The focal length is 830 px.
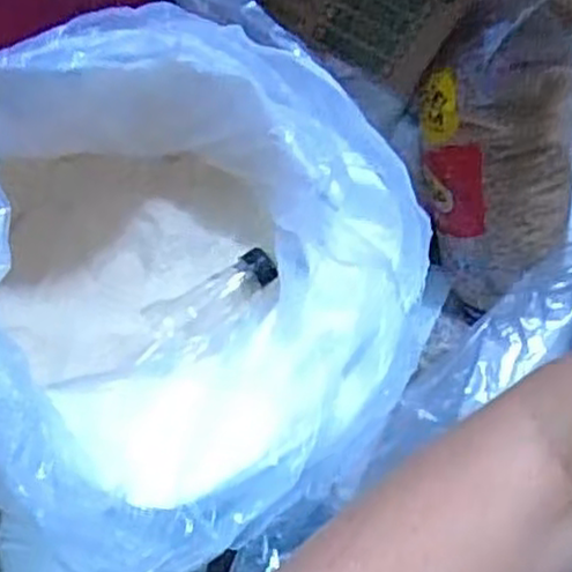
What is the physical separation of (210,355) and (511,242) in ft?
1.973

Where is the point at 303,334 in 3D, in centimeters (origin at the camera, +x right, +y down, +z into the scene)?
(1.1, 3.2, 55.3)

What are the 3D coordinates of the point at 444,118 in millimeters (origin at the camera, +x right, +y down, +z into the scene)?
(170, -182, 927)

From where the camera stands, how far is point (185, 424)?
1.900ft

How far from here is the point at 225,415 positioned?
57.5 cm

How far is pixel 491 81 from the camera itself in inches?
34.63

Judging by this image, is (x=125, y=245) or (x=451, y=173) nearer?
(x=125, y=245)

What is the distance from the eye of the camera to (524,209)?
102.0 cm

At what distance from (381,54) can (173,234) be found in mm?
333

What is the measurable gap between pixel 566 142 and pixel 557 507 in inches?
29.01

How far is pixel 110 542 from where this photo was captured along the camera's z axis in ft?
1.475

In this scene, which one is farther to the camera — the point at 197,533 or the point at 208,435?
the point at 208,435

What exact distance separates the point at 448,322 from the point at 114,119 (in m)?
0.676

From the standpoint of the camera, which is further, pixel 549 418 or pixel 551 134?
pixel 551 134

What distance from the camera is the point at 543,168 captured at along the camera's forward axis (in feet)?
3.238

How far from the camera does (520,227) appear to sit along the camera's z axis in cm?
103.9

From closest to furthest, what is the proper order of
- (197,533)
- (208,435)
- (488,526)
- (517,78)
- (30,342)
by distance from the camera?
(488,526), (197,533), (208,435), (30,342), (517,78)

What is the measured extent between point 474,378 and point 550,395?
1.142 ft

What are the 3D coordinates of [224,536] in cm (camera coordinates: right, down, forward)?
(-3.4, 13.8, 45.9)

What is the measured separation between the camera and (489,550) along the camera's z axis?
325 mm

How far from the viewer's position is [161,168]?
69.8 centimetres

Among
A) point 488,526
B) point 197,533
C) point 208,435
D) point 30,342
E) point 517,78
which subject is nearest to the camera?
point 488,526

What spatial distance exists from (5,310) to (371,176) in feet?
1.081
